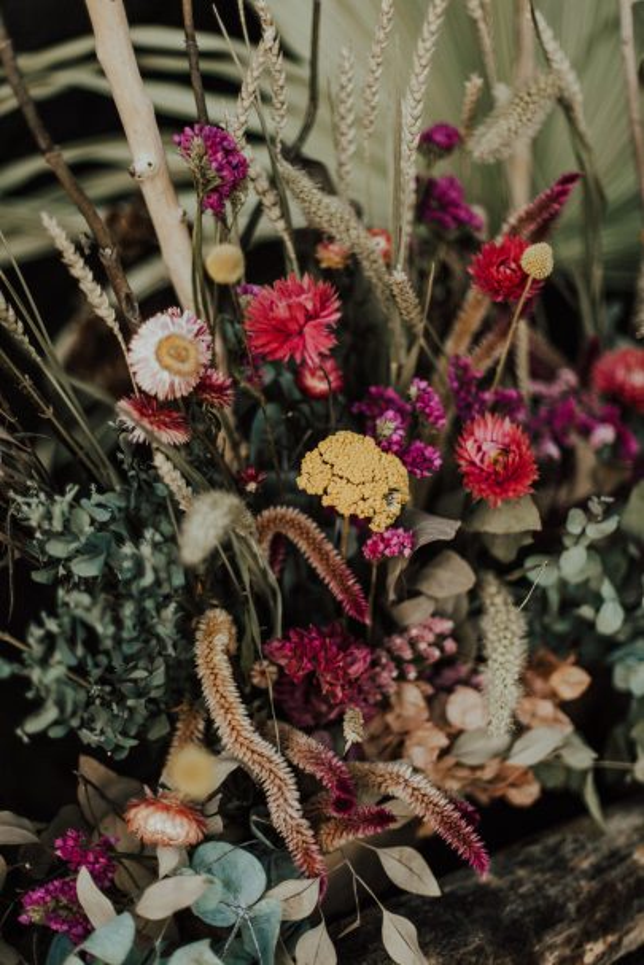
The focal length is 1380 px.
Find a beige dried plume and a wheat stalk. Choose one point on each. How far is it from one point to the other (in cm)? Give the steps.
Beige dried plume: at (250, 741), depth ≈ 64.6 cm
Wheat stalk: at (345, 121), depth ≈ 70.2 cm
Offset in the image plane ≈ 30.9 cm
Depth offset = 70.2 - 64.6 = 5.6 cm
Total distance = √(offset in the image plane² + depth offset²) = √(30.9² + 5.6²) = 31.4 cm
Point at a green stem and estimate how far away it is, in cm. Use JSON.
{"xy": [511, 334], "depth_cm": 71.4}
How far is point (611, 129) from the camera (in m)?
0.883
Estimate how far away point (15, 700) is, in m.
0.824
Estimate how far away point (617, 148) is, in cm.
88.6
